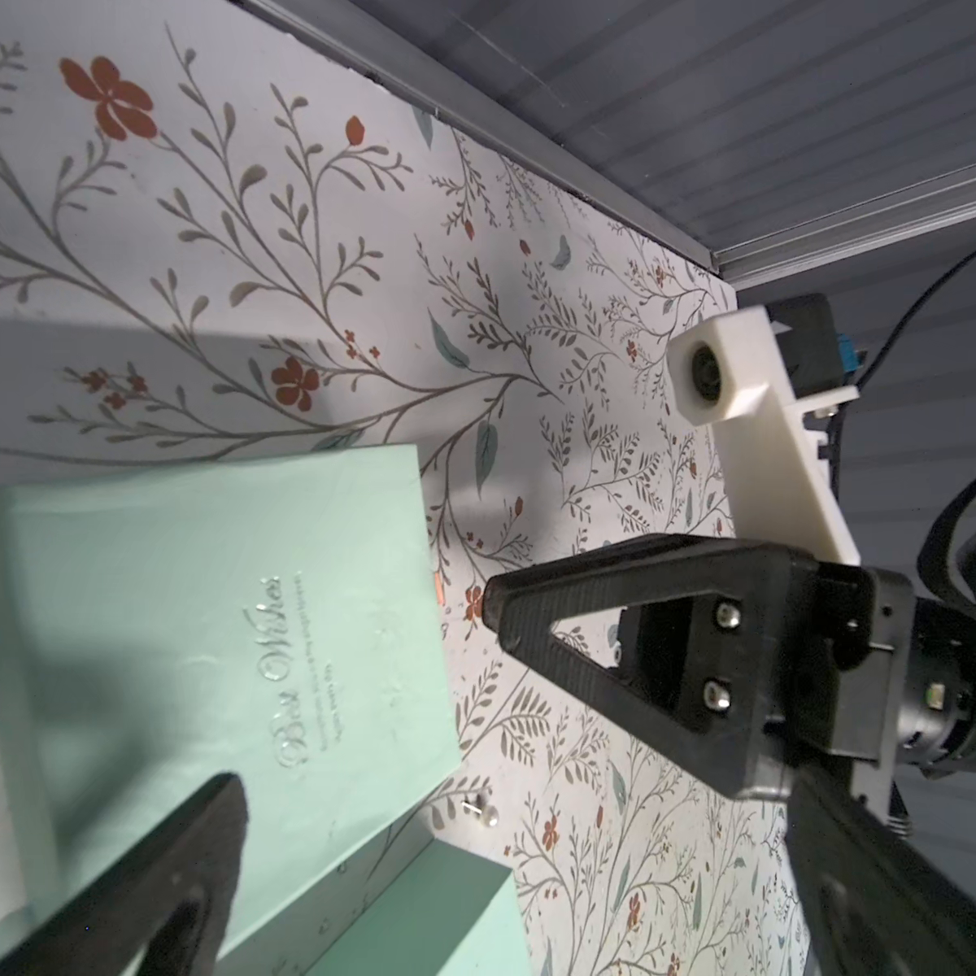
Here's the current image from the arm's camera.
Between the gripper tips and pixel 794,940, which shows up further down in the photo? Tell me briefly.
Pixel 794,940 is further down in the photo.

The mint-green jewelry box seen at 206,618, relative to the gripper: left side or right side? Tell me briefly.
Left, judging by the image.

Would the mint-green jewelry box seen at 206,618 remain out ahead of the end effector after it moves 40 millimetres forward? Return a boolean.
False

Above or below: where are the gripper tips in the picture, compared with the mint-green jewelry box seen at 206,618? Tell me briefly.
In the picture, the gripper tips are below the mint-green jewelry box seen at 206,618.

